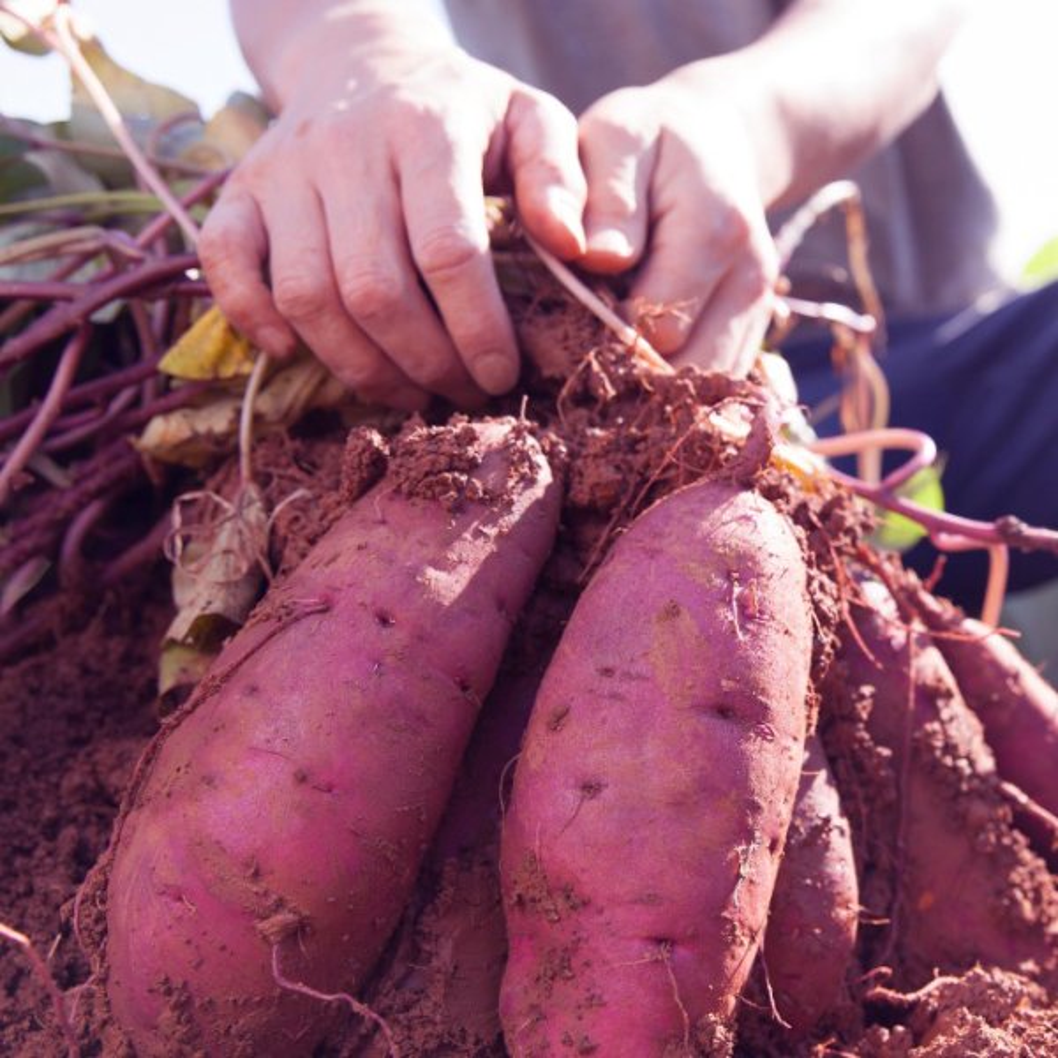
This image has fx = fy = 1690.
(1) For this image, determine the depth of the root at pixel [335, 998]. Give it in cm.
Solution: 41.8
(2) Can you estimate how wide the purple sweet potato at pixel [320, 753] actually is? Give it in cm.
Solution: 7.0
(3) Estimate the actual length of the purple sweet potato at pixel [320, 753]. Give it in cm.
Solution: 18.8
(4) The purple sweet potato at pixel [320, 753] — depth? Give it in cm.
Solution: 42.8
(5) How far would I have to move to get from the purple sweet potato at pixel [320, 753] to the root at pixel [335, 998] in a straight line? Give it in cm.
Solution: 6.0
